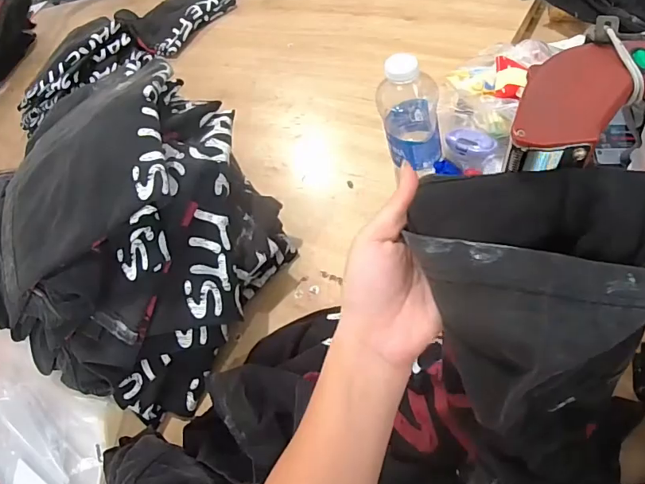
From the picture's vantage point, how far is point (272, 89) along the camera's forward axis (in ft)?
2.734

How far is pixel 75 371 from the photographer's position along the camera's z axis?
0.501 m

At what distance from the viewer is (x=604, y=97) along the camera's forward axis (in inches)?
9.85

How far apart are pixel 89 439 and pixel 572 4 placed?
3.191 feet

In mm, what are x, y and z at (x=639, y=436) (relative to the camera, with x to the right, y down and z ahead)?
(312, 203, 394)

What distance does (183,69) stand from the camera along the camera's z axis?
38.91 inches

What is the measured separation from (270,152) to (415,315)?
508mm

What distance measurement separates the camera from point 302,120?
0.767m

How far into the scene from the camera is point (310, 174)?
2.288ft

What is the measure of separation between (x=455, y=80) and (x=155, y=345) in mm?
477

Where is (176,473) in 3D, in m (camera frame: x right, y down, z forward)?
(-0.155, 0.219, 0.432)

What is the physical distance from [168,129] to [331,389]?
0.371 meters

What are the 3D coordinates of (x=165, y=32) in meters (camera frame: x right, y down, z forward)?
(-0.409, -0.498, 1.083)

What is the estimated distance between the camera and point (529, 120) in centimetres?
24.6

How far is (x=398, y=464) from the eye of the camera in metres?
0.437

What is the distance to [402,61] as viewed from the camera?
1.438 ft
